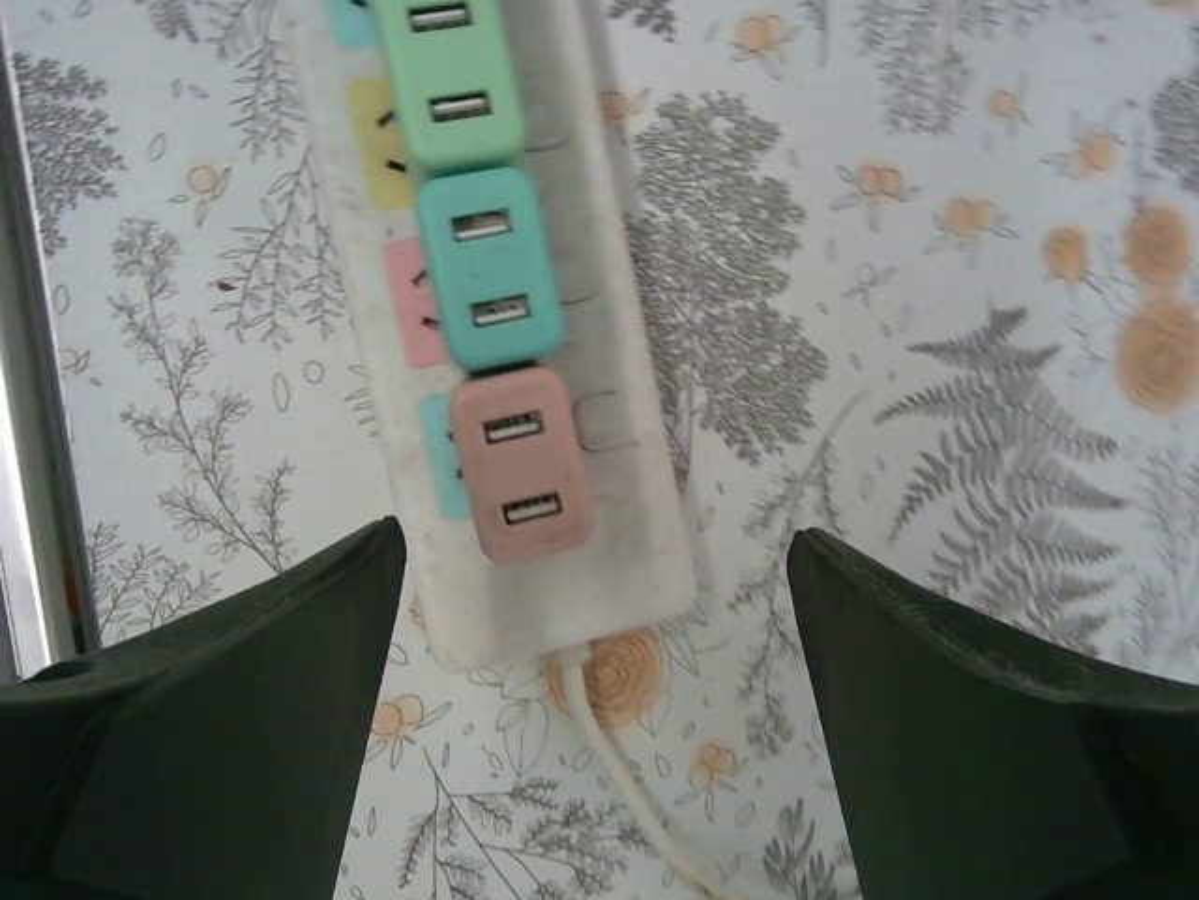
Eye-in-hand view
- Sliding a ruler held flat across the picture from its bottom edge upward, which of the white power strip or the teal plug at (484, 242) does the ruler reach first?
- The white power strip
- To crop the white power strip out of the photo while keeping the teal plug, which edge should you trim from: bottom or top?
- Bottom
